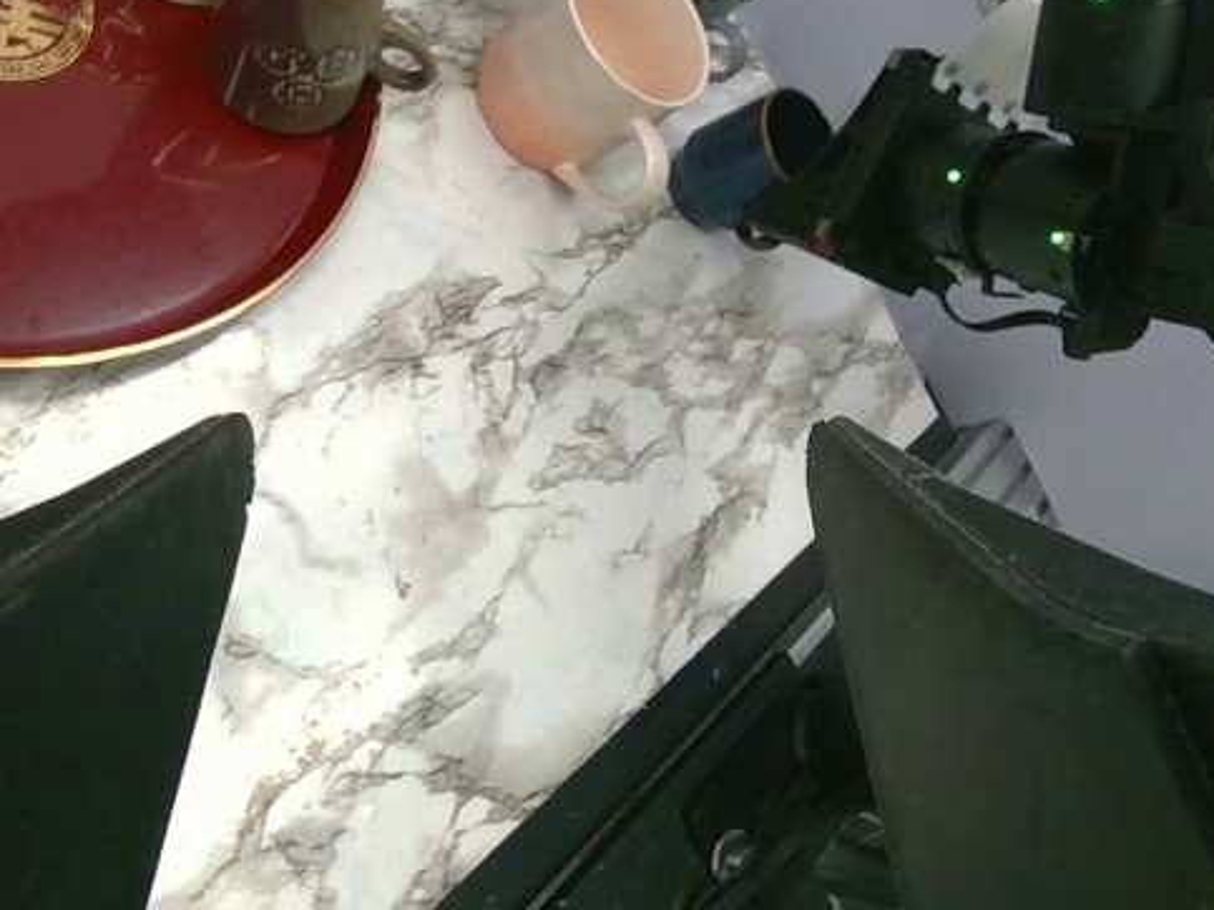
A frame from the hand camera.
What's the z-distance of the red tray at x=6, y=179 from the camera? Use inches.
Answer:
about 13.8 in
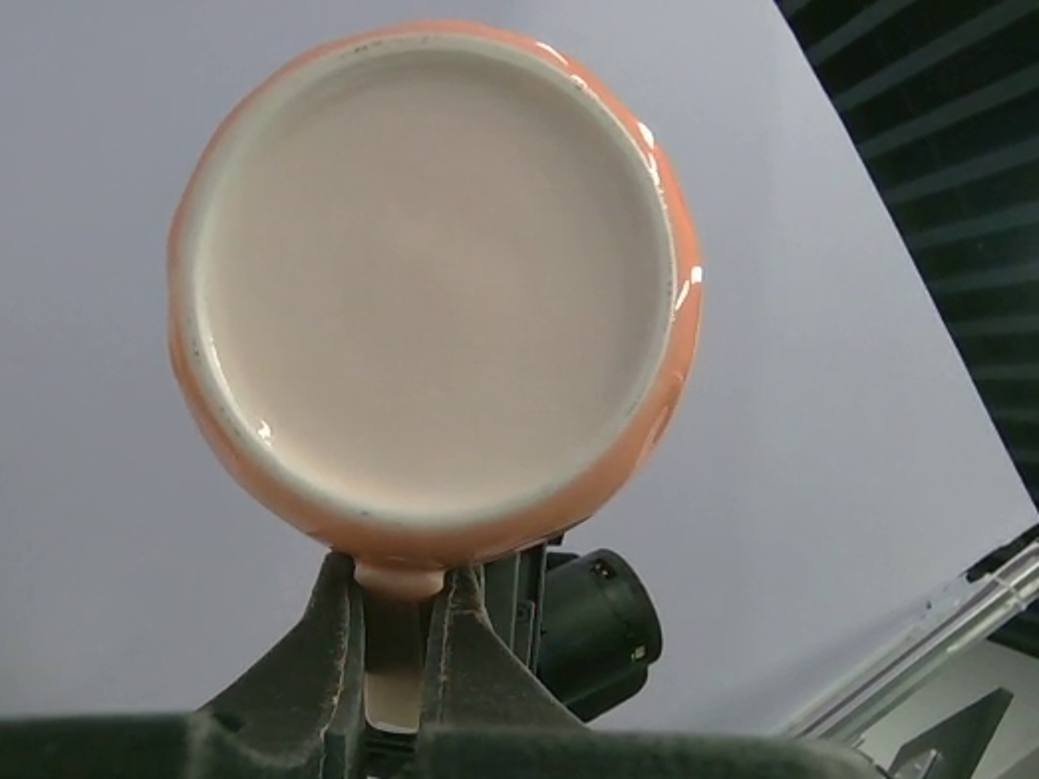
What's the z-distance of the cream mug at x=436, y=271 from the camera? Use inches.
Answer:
about 4.7 in
